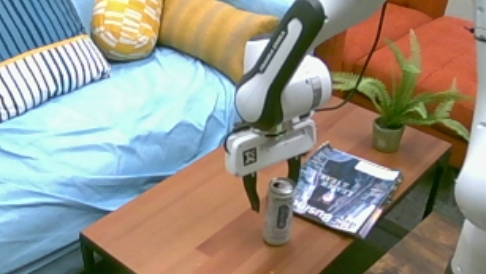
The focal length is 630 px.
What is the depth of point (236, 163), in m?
1.17
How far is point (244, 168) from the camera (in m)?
1.19
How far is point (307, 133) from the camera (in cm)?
124.1
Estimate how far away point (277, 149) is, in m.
1.21
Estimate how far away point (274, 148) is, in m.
1.21
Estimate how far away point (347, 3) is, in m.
0.89
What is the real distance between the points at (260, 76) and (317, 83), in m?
0.12
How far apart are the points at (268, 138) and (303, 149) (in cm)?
10.0
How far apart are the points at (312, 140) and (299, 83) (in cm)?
23.8
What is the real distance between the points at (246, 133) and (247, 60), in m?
0.14
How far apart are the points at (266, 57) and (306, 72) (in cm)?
10.6
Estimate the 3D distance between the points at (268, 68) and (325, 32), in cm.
11.1
